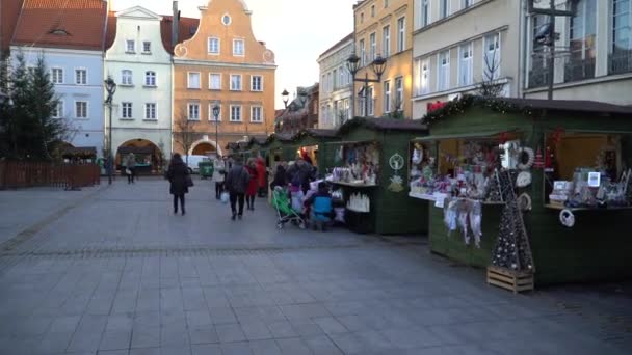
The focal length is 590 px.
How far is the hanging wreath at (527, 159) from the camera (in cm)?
800.0
